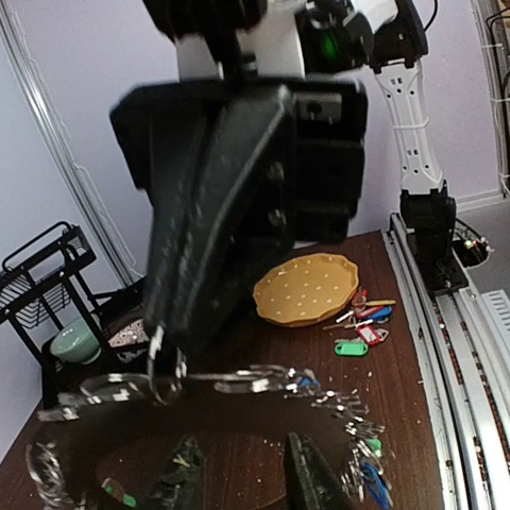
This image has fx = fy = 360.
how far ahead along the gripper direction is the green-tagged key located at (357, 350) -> 0.318 m.
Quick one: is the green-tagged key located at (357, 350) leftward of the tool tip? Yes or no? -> No.
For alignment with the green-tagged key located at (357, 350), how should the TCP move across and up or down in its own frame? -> 0.155 m right, then 0.218 m down.
